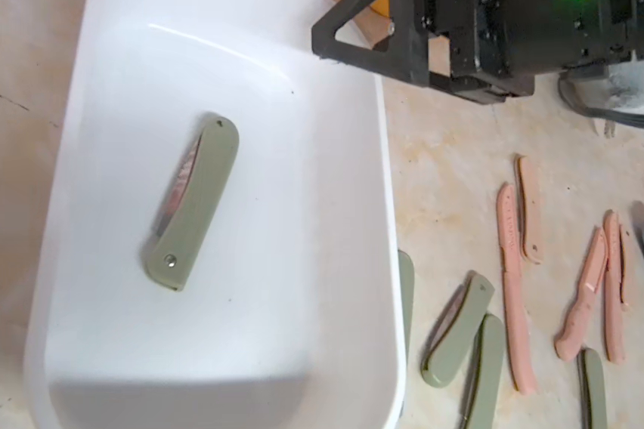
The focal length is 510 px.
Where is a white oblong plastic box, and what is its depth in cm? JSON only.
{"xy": [230, 389], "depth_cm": 26.3}
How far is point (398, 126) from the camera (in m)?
0.41
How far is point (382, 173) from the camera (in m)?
0.28
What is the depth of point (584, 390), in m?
0.43
